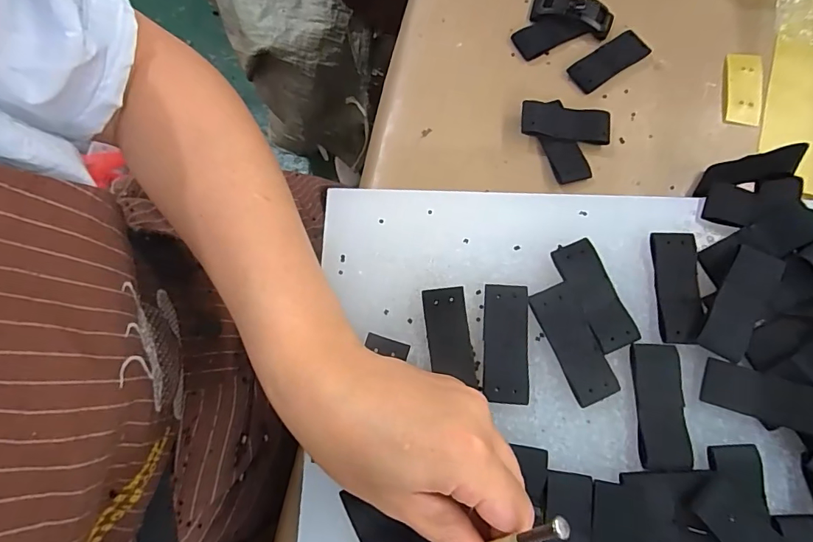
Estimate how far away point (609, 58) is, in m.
0.348
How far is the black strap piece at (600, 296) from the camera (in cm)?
26.4
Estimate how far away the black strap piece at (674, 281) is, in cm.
26.9
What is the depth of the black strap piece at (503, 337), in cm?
25.7
